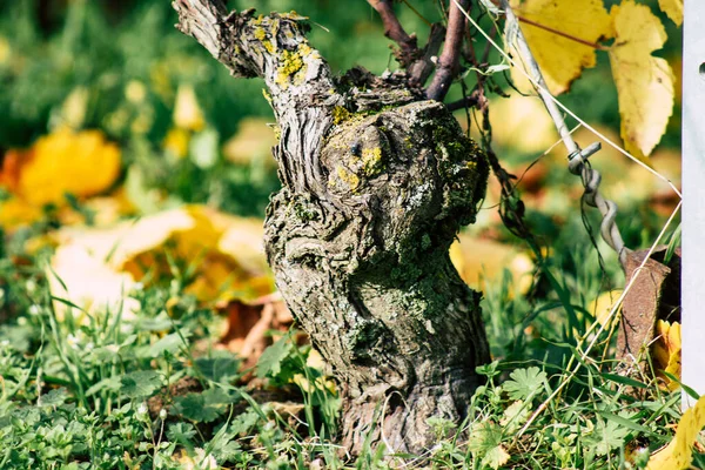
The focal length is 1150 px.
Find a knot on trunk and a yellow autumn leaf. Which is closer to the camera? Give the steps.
Knot on trunk: pixel (405, 176), depth ~ 54.1 cm
Yellow autumn leaf: pixel (154, 255), depth ~ 84.7 cm
Depths: 54.1 < 84.7
Closer to the camera: knot on trunk
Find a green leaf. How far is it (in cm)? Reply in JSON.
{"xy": [202, 405], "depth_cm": 60.5}
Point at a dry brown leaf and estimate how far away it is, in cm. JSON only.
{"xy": [254, 326], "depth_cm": 75.3}
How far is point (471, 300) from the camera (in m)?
0.579
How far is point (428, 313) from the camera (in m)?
0.563
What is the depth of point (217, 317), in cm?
78.0
